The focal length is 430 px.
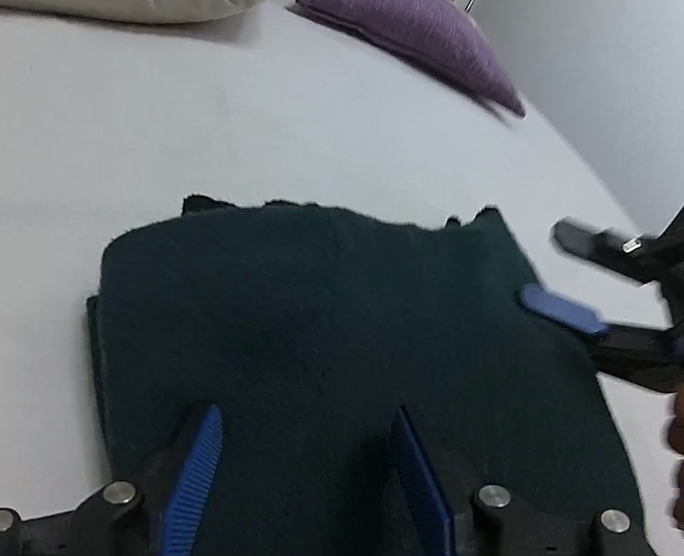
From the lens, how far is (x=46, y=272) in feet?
0.456

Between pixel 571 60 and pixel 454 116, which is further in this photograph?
pixel 571 60

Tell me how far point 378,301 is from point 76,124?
0.186m

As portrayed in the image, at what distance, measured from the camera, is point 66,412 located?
0.114m

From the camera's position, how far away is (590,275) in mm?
430

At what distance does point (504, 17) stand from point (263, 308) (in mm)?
2649

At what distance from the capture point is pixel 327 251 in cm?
16.4

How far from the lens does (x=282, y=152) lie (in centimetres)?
26.7

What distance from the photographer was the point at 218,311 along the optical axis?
0.136 m

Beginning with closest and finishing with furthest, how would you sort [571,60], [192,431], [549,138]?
[192,431] → [549,138] → [571,60]

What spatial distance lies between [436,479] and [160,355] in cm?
8.9

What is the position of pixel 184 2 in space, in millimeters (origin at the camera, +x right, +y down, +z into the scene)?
(-125, -233, 290)

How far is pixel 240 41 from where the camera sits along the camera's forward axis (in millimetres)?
366

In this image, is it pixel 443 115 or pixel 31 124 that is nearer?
pixel 31 124

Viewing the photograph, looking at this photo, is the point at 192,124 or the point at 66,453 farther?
the point at 192,124

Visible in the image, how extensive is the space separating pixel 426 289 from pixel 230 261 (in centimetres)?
8.4

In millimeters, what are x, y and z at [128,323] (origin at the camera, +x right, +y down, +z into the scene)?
(-67, 14, 125)

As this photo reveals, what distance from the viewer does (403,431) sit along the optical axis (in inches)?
4.38

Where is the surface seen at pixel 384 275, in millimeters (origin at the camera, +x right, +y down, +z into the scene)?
(17, -1, 175)

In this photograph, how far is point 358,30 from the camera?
58.8 cm

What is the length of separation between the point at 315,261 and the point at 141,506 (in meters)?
0.106

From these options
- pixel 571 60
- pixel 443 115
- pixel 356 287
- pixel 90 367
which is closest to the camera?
pixel 90 367

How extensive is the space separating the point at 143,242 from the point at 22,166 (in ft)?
0.317
